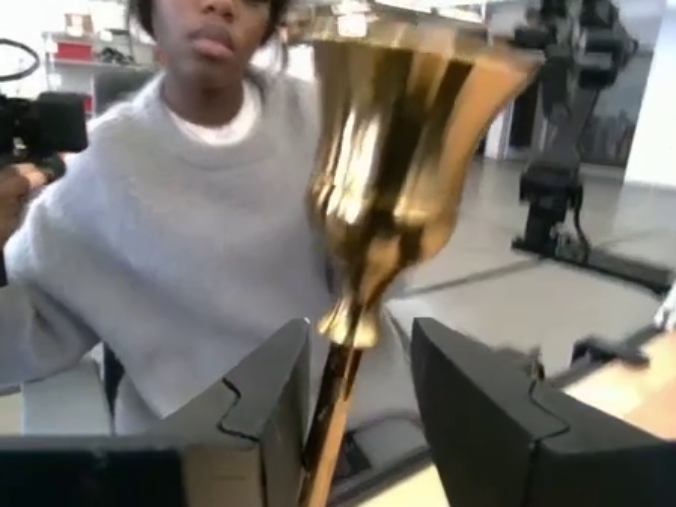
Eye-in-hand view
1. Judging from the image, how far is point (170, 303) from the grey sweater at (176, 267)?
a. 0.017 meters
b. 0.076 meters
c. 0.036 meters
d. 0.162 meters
c. 0.036 meters
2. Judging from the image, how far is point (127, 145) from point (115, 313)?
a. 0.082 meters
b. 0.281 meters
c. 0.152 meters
c. 0.152 meters
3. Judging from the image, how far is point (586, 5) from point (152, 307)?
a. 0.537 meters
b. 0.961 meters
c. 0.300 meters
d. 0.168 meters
a. 0.537 meters
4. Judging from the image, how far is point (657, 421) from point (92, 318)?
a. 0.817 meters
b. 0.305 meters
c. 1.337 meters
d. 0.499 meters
d. 0.499 meters
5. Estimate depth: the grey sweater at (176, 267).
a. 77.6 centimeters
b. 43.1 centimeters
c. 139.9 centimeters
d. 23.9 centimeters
b. 43.1 centimeters
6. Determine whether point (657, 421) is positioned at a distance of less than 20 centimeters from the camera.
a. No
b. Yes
a. No
